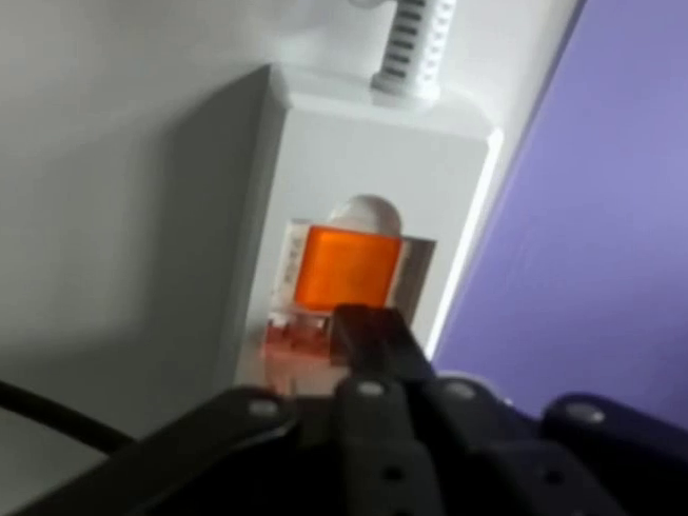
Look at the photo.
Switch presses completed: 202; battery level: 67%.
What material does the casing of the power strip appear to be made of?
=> White plastic
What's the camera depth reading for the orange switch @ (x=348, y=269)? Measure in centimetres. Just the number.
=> 17.8
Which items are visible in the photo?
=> A white power strip with an orange switch, a purple surface, a black cable and a dark gripper are visible.
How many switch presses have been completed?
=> 202 presses
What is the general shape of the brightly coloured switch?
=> Roughly square
